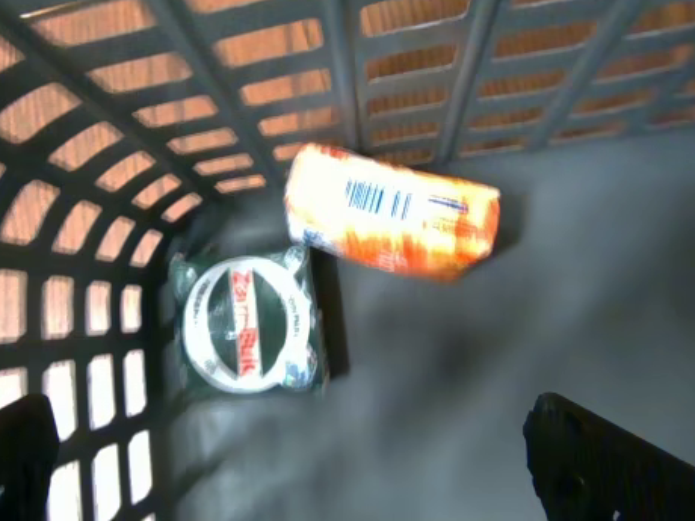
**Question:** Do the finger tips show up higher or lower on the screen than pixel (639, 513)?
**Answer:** higher

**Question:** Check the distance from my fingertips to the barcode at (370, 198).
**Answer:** 9.9 cm

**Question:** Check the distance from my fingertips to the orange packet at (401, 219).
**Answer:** 9.7 cm

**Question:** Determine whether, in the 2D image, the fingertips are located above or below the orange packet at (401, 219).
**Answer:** below

